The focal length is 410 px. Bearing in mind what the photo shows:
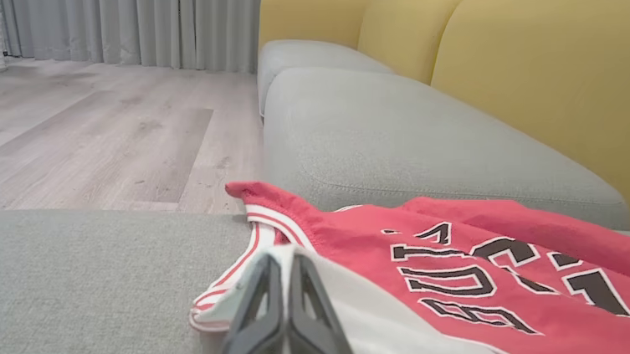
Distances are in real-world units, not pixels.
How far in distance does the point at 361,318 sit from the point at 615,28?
0.958 meters

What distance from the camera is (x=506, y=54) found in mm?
1163

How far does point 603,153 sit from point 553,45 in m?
0.314

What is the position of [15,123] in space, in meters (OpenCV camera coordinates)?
(-1.282, -0.237, 1.678)

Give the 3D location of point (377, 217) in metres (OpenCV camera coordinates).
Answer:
(0.054, 0.035, 0.359)

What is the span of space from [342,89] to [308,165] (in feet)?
1.665

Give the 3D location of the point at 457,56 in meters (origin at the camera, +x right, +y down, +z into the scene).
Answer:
(0.462, -0.390, 1.439)

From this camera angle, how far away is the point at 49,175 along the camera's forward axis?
125.2cm

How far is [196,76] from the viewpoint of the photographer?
3103 millimetres

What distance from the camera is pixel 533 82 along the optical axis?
1042 millimetres

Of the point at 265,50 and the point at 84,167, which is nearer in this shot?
the point at 84,167

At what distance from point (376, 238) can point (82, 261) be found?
0.219 m

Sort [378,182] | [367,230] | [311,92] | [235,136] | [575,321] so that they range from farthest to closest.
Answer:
[235,136] > [311,92] > [378,182] > [367,230] > [575,321]

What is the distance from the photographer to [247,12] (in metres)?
3.377

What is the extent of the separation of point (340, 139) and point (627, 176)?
0.507 metres

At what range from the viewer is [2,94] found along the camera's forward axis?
2086mm

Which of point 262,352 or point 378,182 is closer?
point 262,352

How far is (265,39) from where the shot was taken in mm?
2868

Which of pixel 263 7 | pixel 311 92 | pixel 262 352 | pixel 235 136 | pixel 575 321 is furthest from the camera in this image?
pixel 263 7

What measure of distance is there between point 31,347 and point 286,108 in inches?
33.44

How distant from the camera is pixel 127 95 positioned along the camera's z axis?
2328 mm

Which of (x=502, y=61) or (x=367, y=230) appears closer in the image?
(x=367, y=230)

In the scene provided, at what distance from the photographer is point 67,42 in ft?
10.569
